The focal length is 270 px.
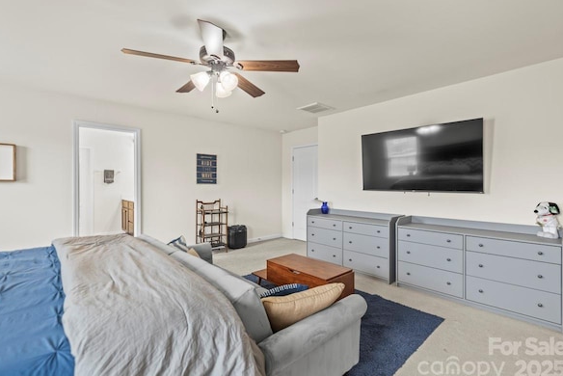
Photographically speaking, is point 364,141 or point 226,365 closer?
point 226,365

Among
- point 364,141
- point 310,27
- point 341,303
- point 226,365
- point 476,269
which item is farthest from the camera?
point 364,141

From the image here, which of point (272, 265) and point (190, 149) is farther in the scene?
point (190, 149)

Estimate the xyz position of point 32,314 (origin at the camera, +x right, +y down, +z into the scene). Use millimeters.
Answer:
(-1161, 591, 1251)

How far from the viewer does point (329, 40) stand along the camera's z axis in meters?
2.39

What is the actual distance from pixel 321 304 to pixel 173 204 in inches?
154

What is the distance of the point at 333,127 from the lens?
15.8 ft

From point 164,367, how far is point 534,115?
12.7ft

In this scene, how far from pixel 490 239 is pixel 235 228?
3.97 metres

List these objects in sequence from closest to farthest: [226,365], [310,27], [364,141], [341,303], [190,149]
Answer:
[226,365]
[341,303]
[310,27]
[364,141]
[190,149]

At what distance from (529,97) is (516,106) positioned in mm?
127

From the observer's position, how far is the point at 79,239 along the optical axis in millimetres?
2610

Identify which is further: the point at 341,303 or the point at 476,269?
the point at 476,269

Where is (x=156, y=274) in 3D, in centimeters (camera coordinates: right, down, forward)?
(-69, 47, 148)

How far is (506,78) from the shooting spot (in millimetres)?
3010

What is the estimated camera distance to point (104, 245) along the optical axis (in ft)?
7.53

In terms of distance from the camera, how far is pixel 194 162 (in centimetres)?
504

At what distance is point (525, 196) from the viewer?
2.90 m

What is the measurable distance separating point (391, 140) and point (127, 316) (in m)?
3.72

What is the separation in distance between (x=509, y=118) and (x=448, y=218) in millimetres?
1300

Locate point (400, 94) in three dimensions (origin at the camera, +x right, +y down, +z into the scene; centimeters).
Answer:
(164, -129, 373)

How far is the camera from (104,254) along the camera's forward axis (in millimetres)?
1960

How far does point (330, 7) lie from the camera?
1.96 m
